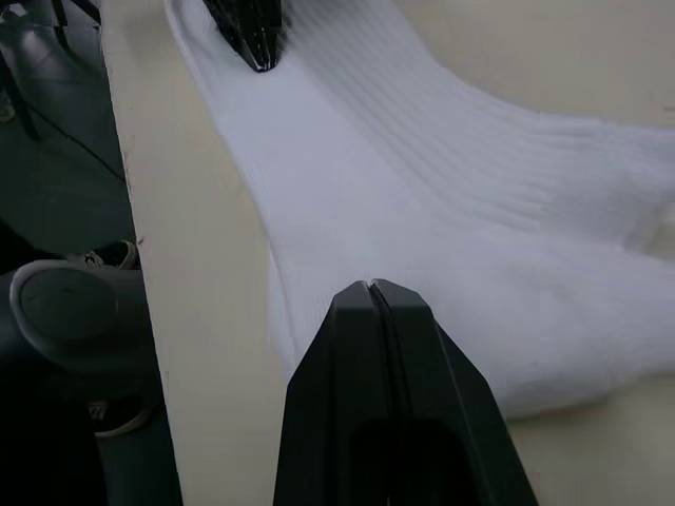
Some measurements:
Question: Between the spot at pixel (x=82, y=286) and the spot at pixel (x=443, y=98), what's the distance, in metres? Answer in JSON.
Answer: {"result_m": 0.266}

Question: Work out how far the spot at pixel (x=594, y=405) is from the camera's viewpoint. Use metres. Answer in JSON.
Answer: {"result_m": 0.089}

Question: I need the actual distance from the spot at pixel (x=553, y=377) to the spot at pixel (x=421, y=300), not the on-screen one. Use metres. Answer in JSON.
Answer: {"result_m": 0.036}

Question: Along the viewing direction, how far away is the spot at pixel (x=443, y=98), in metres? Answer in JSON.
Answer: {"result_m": 0.156}

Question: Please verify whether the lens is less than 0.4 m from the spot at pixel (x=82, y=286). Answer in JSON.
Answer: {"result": true}

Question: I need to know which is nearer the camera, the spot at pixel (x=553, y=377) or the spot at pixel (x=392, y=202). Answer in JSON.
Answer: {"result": "spot at pixel (x=553, y=377)"}

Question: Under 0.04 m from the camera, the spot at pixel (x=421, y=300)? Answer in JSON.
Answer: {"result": false}

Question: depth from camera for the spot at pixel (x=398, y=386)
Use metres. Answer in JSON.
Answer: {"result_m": 0.062}

